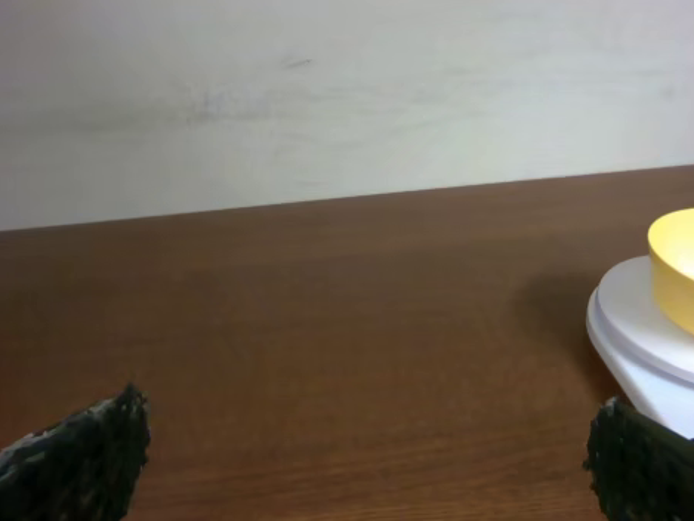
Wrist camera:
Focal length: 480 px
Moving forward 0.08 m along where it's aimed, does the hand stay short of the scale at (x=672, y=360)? Yes.
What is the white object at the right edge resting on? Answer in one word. Table
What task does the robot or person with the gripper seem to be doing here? It seems to be a tabletop task that involves weighing something.
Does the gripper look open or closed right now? Open
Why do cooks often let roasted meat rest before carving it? Resting helps the meat hold on to its juices when it is cut.
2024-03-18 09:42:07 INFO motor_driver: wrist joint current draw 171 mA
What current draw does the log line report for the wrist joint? 171 mA
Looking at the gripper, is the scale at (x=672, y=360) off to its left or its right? right
